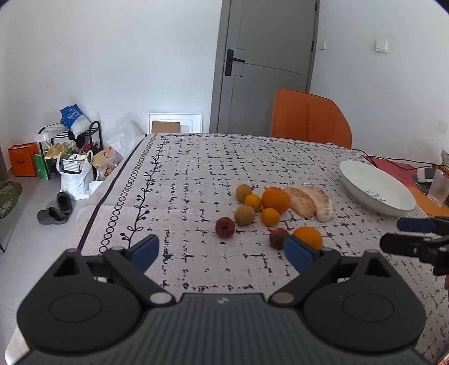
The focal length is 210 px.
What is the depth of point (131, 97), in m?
1.546
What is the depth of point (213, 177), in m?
0.366
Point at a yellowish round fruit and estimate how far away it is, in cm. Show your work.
Location: (245, 214)
Opposite edges: (234, 215), (255, 215)
Apparent size = 255 - 234 = 21 px
Physical size ≈ 2.8 cm
Distance = focal length × physical size / apparent size = 210 × 2.8 / 21 = 28.0 cm
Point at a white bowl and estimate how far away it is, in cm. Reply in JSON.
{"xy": [375, 188], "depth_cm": 40.2}
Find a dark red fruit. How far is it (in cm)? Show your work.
Location: (225, 226)
Opposite edges: (225, 216), (225, 238)
Apparent size = 238 - 216 = 22 px
Physical size ≈ 2.6 cm
Distance = focal length × physical size / apparent size = 210 × 2.6 / 22 = 24.8 cm
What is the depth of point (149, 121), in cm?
165.5
